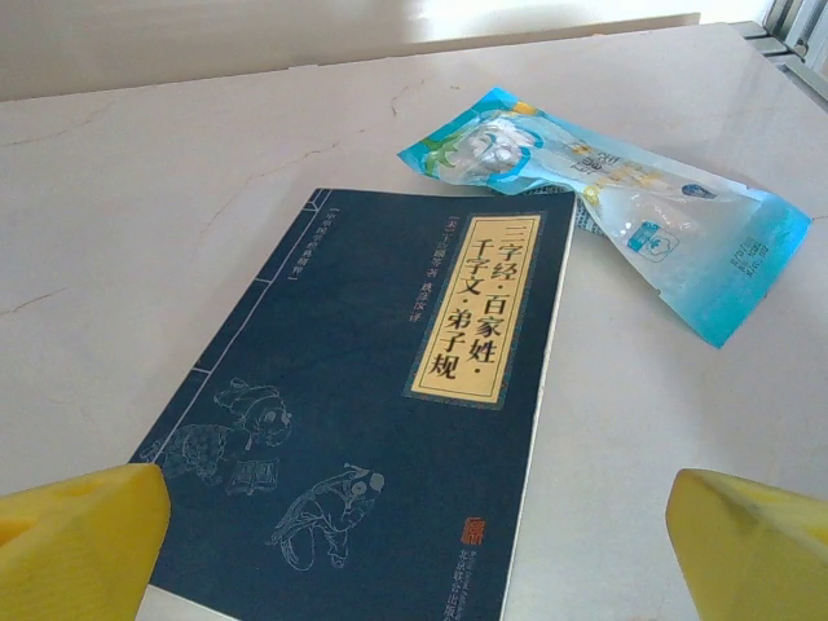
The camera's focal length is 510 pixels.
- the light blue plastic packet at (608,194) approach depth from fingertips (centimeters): 15
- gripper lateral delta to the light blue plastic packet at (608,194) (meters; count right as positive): 0.08
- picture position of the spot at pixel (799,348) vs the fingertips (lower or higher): higher
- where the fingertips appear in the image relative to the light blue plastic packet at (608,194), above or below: below
